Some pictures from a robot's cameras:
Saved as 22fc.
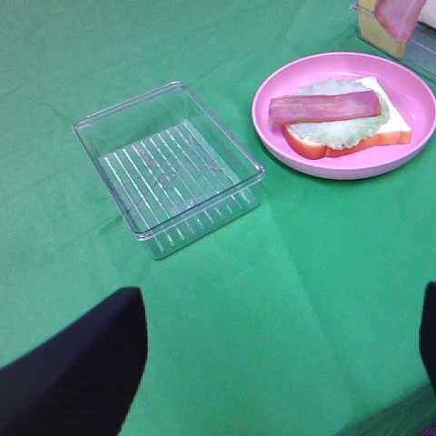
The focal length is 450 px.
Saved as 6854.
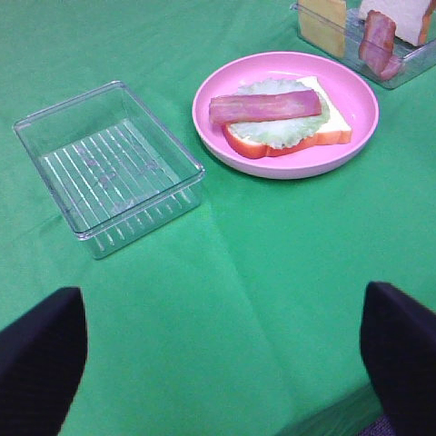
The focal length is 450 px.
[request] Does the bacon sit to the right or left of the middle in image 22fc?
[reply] Right
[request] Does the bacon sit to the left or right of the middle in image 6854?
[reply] Right
